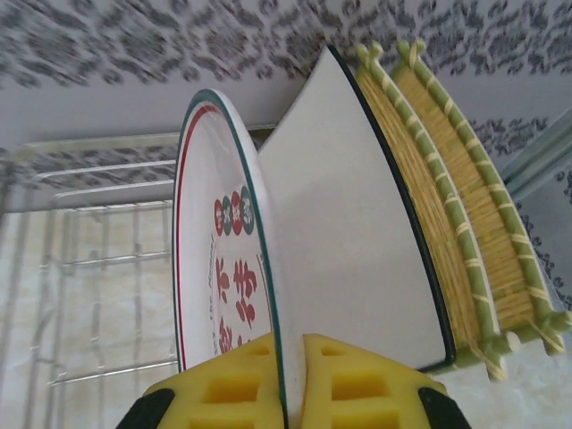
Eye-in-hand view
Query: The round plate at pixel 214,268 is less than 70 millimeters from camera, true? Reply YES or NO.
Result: NO
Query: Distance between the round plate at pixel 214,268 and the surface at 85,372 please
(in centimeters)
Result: 24.7 centimeters
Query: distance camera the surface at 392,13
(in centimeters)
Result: 26.0 centimeters
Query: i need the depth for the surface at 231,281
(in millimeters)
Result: 159 millimeters
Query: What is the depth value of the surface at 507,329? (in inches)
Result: 7.6 inches
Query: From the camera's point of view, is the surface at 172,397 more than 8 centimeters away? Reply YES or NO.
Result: NO
